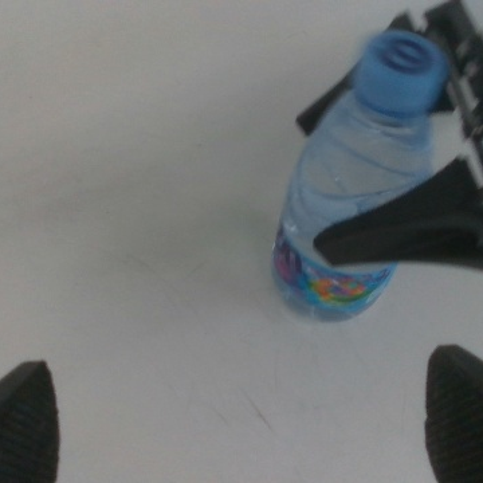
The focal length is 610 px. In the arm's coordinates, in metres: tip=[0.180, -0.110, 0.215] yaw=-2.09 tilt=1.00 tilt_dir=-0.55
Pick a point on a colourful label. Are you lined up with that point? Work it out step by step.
Colourful label: pixel (332, 285)
Where the gripper would land if lowered vertically: below the image
Offset right in the image: about 0.049 m
Offset up in the image: about 0.105 m
Image right, in the arm's axes = (cos(yaw), sin(yaw)) = (cos(-2.09), sin(-2.09)) = (-0.496, -0.868)
Image up, in the arm's axes = (-sin(yaw), cos(yaw)) = (0.868, -0.496)
Move = offset right * image right + offset up * image up = 0.049 * (-0.496, -0.868) + 0.105 * (0.868, -0.496) = (0.067, -0.095) m
Goal = tip + move = (0.180, -0.110) + (0.067, -0.095) = (0.247, -0.205) m
Distance to move = sqrt(0.067^2 + (-0.095)^2) = 0.116 m
Lined up (within 0.02 m)? 0.116 >= 0.02, so no
